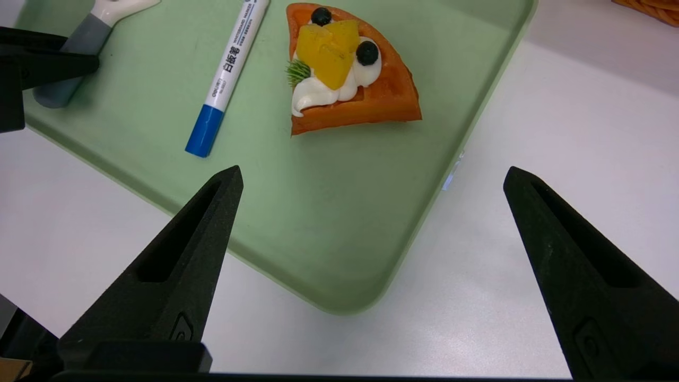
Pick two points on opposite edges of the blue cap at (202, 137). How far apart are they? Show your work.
Actual span: about 3.8 cm
Endpoints: (195, 155), (214, 108)
Span in pixels = sqrt((214 - 195)^2 + (155 - 108)^2) = 51 px
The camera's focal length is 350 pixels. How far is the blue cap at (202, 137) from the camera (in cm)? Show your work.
Depth = focal length * actual span / span in pixels = 350 * 3.8 / 51 = 26.1 cm
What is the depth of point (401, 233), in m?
0.236
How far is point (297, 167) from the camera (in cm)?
25.2
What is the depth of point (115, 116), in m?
0.284
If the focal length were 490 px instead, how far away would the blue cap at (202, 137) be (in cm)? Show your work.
Depth = focal length * actual span / span in pixels = 490 * 3.8 / 51 = 36.5 cm
